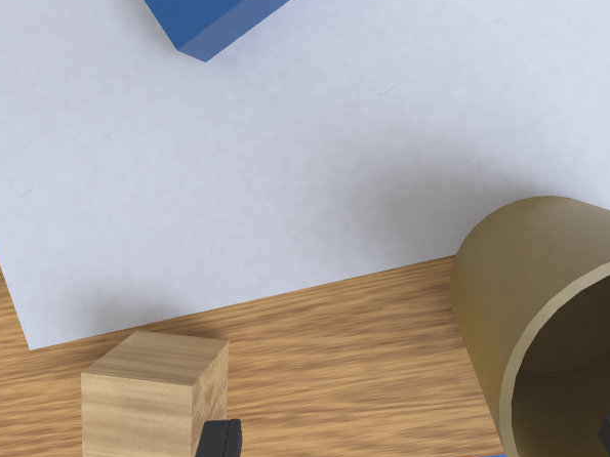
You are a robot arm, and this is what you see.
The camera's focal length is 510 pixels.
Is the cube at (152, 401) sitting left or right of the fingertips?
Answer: left
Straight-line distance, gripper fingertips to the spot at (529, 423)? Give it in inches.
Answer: 3.4 in
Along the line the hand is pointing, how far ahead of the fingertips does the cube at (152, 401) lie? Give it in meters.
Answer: 0.073 m
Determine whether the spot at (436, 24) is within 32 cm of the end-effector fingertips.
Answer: yes
